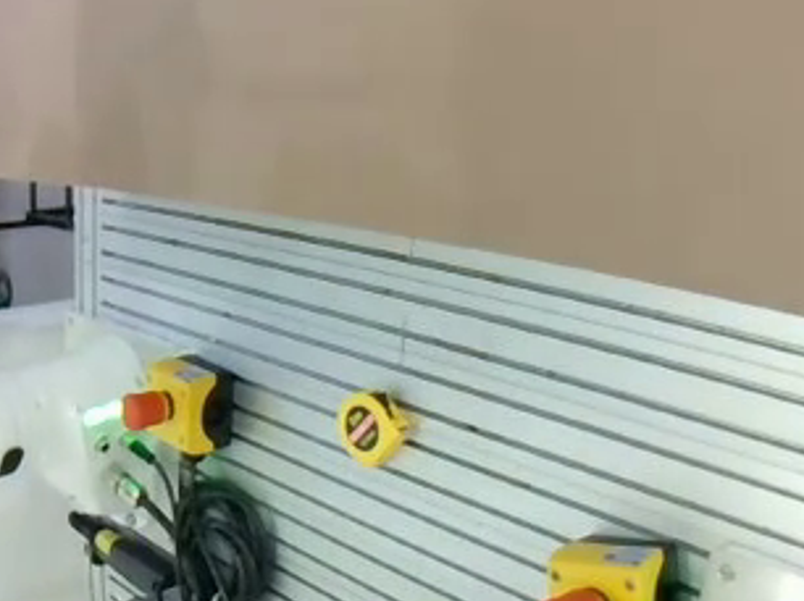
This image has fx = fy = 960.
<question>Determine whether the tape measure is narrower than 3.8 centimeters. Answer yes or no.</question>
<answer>no</answer>
